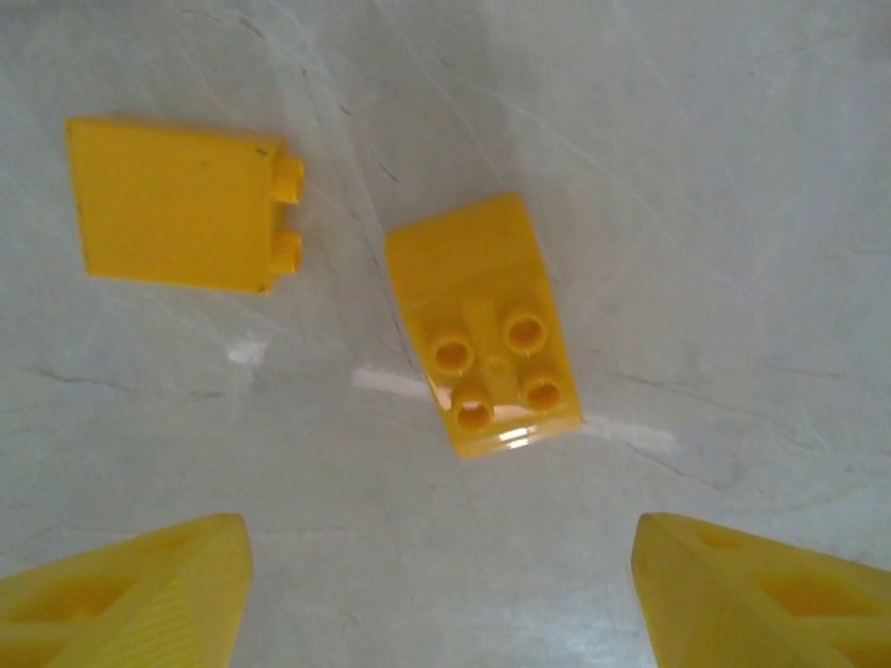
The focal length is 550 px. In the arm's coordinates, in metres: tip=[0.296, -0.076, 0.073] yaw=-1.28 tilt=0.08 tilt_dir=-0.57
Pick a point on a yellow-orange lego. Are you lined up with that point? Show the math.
Yellow-orange lego: pixel (468, 274)
Going straight down, the gripper lands at: (431, 423)
Offset right in the image ≈ 0.008 m
Offset up in the image ≈ 0.035 m
Image right, in the arm's axes = (cos(yaw), sin(yaw)) = (cos(-1.28), sin(-1.28)) = (0.287, -0.958)
Image up, in the arm's axes = (-sin(yaw), cos(yaw)) = (0.958, 0.287)
Move = offset right * image right + offset up * image up = 0.008 * (0.287, -0.958) + 0.035 * (0.958, 0.287) = (0.036, 0.002) m
New position = tip + move = (0.296, -0.076) + (0.036, 0.002) = (0.332, -0.074) m
Distance to move = sqrt(0.036^2 + 0.002^2) = 0.036 m
Lined up (within 0.02 m)? 0.036 >= 0.02, so no
